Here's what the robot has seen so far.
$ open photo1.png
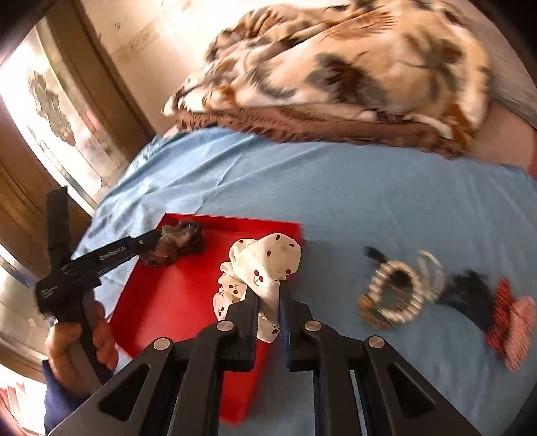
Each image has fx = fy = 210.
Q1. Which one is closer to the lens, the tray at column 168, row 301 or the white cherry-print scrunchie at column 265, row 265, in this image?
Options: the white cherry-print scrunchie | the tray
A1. the white cherry-print scrunchie

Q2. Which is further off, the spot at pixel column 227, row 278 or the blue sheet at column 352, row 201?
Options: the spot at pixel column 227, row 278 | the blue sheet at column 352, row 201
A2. the blue sheet at column 352, row 201

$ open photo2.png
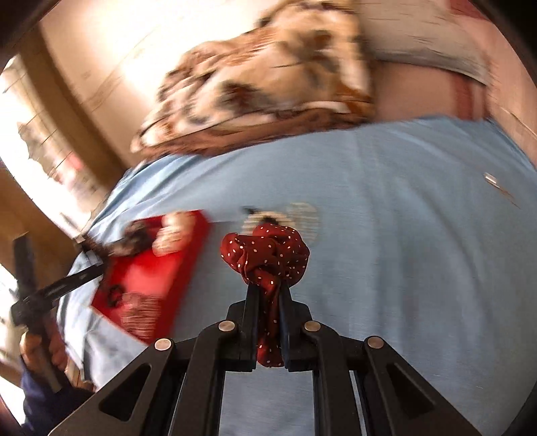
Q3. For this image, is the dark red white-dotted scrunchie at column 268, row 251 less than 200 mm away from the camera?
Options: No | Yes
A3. Yes

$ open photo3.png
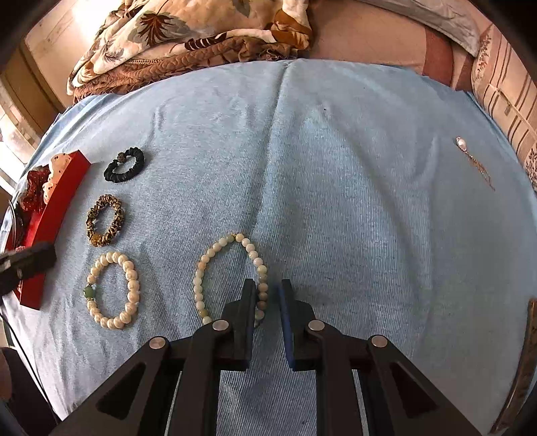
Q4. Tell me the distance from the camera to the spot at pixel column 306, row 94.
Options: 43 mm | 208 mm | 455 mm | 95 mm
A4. 208 mm

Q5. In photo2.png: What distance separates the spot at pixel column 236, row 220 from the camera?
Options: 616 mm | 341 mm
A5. 341 mm

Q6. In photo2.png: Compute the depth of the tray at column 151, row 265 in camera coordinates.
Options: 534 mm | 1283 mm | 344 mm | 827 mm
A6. 344 mm

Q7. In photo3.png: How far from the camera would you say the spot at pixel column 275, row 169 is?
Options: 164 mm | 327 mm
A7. 164 mm

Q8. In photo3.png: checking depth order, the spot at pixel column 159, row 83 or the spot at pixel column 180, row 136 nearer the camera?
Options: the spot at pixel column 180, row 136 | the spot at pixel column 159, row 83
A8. the spot at pixel column 180, row 136

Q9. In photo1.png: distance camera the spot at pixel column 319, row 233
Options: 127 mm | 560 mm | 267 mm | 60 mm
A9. 267 mm

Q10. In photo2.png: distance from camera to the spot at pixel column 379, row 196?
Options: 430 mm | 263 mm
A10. 263 mm

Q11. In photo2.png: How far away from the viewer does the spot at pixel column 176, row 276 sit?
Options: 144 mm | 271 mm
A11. 271 mm

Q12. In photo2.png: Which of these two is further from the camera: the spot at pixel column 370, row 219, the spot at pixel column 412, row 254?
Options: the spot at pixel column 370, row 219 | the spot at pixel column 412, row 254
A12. the spot at pixel column 370, row 219

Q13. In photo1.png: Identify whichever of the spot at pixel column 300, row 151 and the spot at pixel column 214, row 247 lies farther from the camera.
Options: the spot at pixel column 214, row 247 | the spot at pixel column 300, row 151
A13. the spot at pixel column 300, row 151

